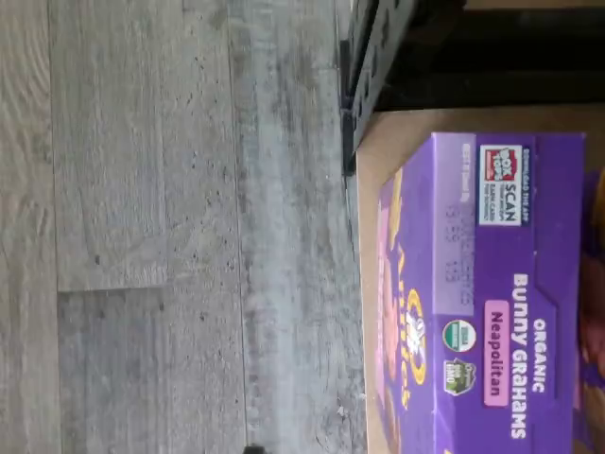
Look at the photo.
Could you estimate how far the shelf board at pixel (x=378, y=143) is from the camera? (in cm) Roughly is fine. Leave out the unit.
38

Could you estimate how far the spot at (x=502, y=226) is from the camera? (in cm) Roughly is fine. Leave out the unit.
18

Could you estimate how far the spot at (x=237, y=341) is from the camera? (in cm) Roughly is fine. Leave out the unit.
44

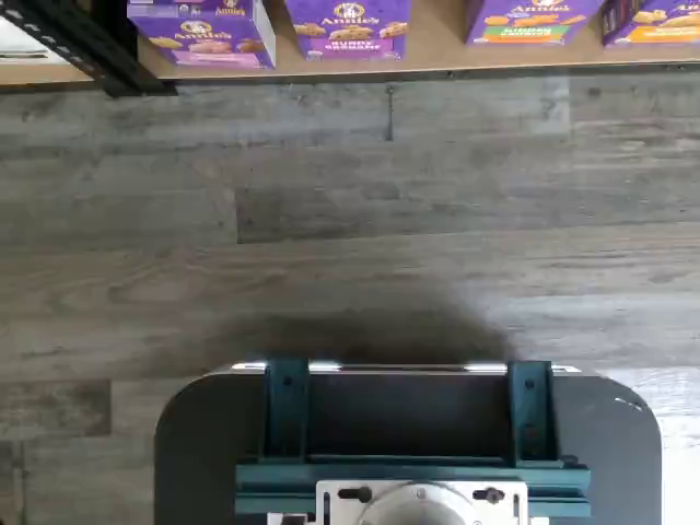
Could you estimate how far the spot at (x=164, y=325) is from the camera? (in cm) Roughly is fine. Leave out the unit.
99

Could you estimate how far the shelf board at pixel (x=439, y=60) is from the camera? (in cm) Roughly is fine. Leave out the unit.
92

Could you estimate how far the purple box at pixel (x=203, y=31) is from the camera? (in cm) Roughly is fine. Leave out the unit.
76

